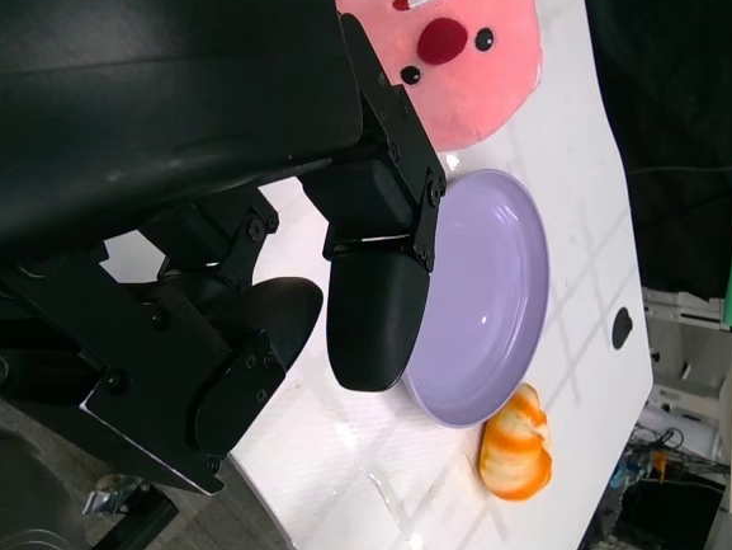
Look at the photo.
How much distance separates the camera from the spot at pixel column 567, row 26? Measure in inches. It's roughly 18.7 inches from the lens.
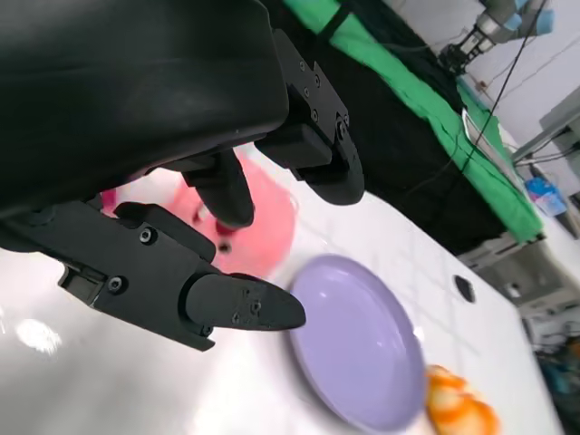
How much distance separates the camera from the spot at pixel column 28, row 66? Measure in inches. It's roughly 2.0 inches from the lens.
